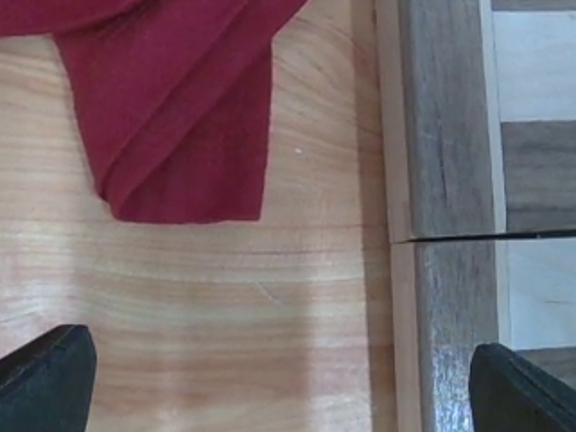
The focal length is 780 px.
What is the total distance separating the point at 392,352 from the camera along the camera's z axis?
22.3 cm

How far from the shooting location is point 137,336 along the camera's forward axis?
0.700ft

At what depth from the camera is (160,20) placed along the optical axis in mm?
184

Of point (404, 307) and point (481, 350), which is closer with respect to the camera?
point (481, 350)

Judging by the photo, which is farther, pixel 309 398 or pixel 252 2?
pixel 309 398

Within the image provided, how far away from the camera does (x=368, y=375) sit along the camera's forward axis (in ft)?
0.728

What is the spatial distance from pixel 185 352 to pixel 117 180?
5.1 centimetres

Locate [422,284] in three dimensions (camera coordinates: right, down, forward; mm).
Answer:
(34, 18, 198)

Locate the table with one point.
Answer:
(226, 332)

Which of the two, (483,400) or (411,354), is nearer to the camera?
(483,400)

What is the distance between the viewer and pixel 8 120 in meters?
0.213

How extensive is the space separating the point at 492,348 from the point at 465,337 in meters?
0.062

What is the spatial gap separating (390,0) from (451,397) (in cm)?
10.6

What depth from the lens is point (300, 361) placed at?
21.9 cm

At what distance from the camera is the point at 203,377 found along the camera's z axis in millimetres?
215

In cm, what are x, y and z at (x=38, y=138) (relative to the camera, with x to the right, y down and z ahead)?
(-6.8, -2.1, 21.3)

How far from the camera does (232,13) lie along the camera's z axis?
0.183 metres

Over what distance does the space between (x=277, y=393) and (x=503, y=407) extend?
0.101 m
